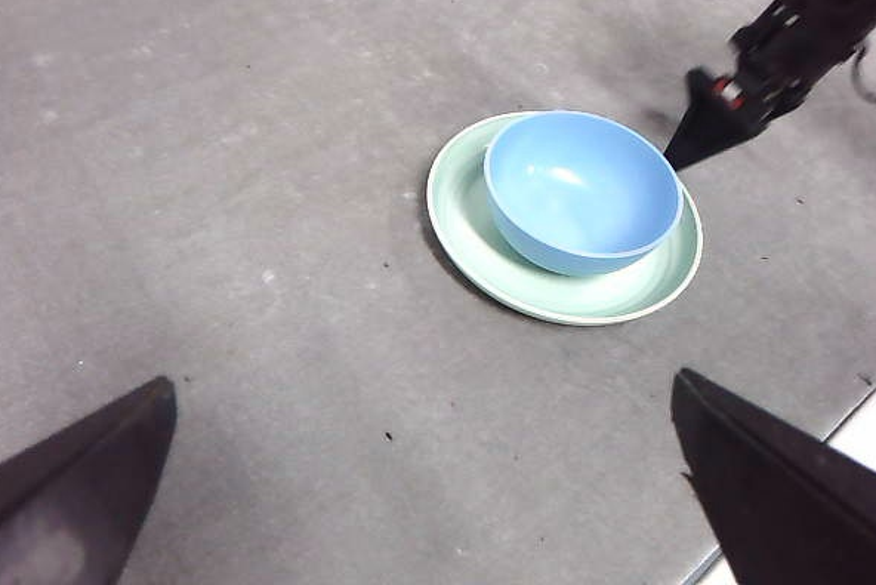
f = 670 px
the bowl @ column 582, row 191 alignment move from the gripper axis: right 11.8 cm, down 8.2 cm
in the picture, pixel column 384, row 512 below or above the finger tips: below
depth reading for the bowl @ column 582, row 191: 51.7 cm
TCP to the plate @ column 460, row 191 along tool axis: 37.9 cm
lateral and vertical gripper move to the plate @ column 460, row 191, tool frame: right 2.4 cm, down 7.9 cm
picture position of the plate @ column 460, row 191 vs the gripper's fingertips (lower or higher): higher
